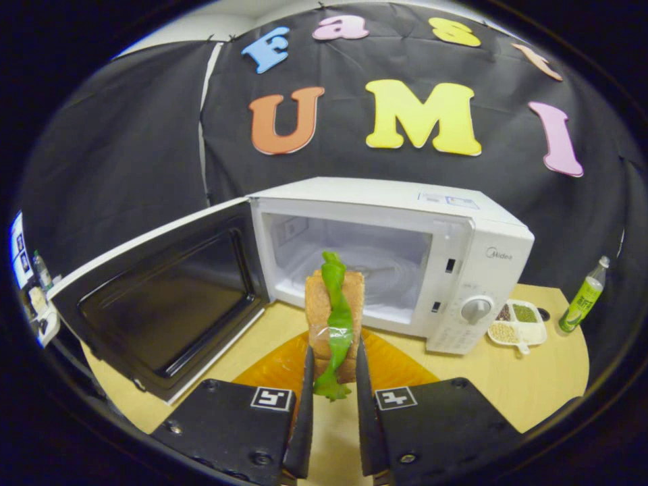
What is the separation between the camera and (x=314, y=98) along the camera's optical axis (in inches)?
21.77

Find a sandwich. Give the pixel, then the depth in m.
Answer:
(335, 310), 0.119 m

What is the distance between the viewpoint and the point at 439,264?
254mm

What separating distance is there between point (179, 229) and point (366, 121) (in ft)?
1.944

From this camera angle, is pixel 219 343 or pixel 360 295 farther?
pixel 219 343

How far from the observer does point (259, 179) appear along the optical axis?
0.767 metres

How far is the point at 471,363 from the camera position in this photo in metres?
0.241

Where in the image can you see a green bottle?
[584, 297]

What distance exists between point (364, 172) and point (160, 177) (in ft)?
2.709

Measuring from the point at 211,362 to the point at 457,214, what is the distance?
442 millimetres

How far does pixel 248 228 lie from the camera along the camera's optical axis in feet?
1.159

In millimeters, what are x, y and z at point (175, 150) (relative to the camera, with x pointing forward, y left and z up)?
(682, 639, 453)

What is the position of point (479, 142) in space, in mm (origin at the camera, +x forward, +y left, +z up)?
(434, -445, 333)

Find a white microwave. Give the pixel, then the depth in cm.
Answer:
[473,235], 19.2 cm

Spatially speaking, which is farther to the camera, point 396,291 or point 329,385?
point 396,291

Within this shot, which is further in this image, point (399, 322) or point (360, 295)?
point (399, 322)

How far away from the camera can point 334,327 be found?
0.115 m

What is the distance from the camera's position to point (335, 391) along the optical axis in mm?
97

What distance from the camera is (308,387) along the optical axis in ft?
0.251

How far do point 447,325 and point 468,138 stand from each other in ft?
1.868
